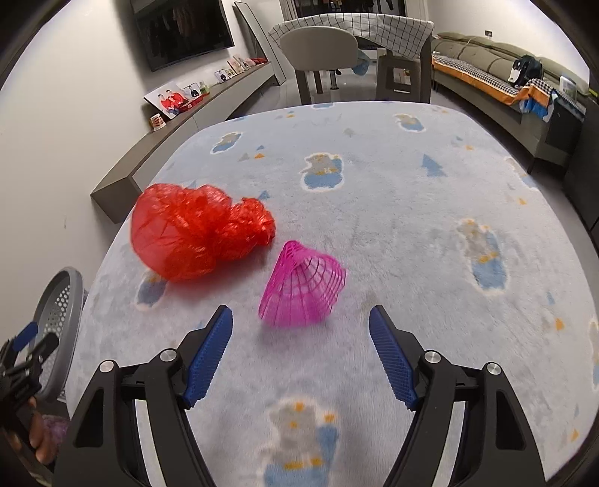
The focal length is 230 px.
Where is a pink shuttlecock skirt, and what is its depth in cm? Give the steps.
Pixel: (303, 286)
Opposite edges: (270, 277), (333, 305)
Apparent size = √((333 − 270)² + (305 − 277)²) = 69 px
True size ≈ 5.8 cm
Distance = focal length × true size / apparent size = 230 × 5.8 / 69 = 19.3 cm
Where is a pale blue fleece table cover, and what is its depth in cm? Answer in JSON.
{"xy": [411, 224], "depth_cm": 20.9}
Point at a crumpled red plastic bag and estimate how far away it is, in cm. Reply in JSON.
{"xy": [195, 233], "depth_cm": 18.6}
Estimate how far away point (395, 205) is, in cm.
22.7
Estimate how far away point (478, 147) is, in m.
0.278
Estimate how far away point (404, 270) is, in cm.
18.2
